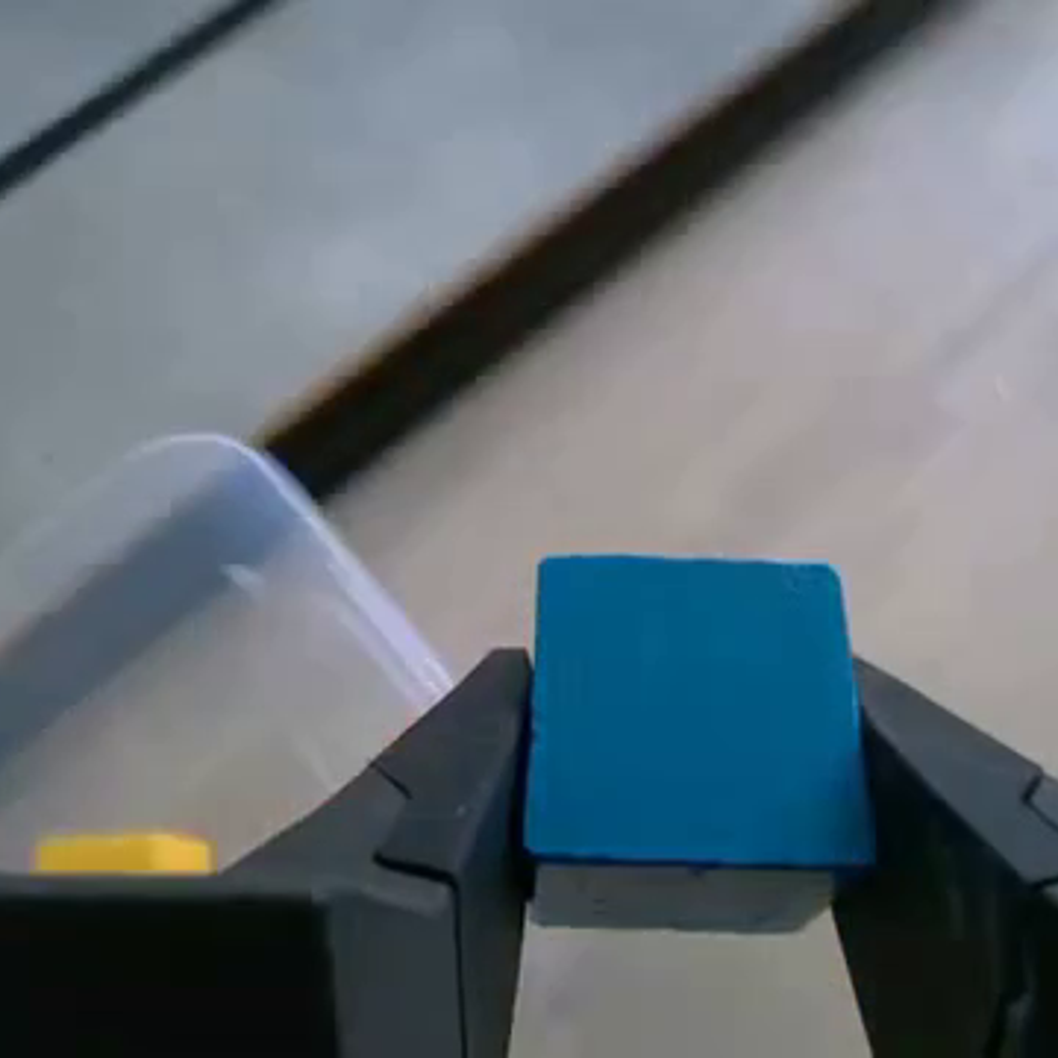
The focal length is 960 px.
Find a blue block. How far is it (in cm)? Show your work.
Pixel: (695, 759)
Edges: (533, 734), (859, 734)
Size in pixels = 859 - 533 = 326 px
Real size ≈ 2.9 cm
Depth = focal length × real size / size in pixels = 960 × 2.9 / 326 = 8.5 cm
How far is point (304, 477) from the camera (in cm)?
27.5
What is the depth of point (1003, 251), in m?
0.30
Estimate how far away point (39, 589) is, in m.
0.20
